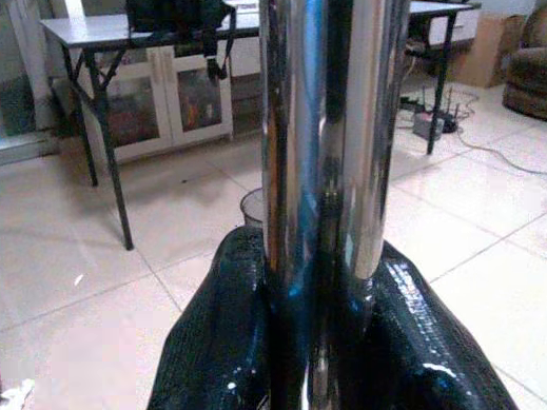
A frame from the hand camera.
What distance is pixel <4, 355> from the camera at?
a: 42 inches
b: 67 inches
a

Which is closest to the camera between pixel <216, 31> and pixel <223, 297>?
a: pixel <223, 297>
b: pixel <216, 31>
a

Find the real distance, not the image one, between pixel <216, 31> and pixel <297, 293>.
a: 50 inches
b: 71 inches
a

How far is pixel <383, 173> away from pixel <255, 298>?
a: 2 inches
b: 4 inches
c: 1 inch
c

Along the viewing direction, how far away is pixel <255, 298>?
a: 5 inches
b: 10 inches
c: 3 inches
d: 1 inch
c

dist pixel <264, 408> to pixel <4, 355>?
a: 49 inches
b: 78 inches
a

